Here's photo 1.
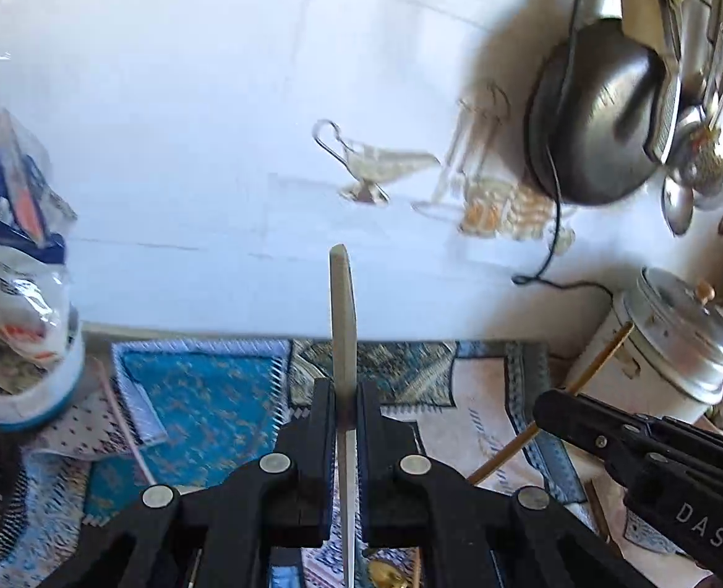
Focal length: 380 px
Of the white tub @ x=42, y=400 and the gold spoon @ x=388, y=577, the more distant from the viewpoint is the gold spoon.
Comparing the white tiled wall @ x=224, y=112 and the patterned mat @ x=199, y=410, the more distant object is the patterned mat.
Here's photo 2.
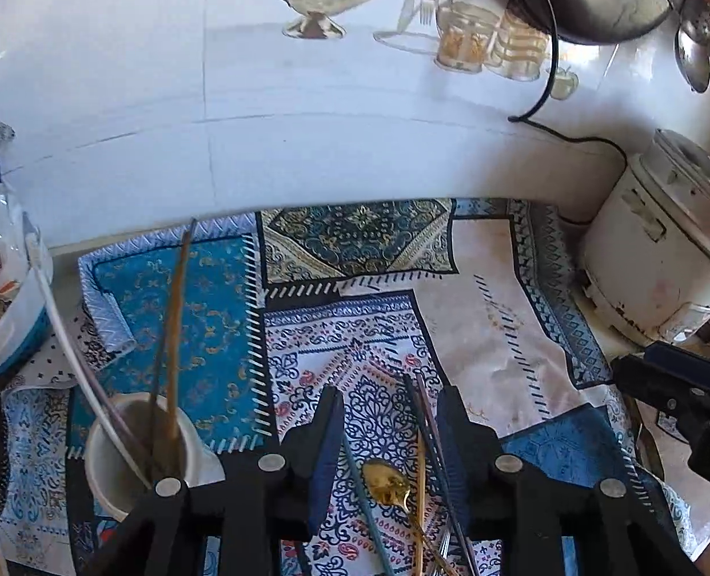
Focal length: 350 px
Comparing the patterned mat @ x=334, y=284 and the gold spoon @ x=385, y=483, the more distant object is the patterned mat.
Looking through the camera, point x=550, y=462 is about 11 in away.
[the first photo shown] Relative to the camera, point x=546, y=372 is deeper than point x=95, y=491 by 11 in.
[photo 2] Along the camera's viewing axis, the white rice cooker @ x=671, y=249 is 11 in out.
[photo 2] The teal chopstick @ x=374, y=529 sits 9 in from the camera.
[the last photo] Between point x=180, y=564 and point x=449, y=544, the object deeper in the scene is point x=449, y=544.
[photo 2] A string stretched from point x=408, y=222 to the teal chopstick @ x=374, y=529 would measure 14 in.
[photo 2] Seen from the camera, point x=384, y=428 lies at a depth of 12 in.
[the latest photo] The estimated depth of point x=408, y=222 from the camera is 17 in.
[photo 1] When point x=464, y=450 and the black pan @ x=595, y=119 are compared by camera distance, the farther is point x=464, y=450.
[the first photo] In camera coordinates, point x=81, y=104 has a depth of 10 in.
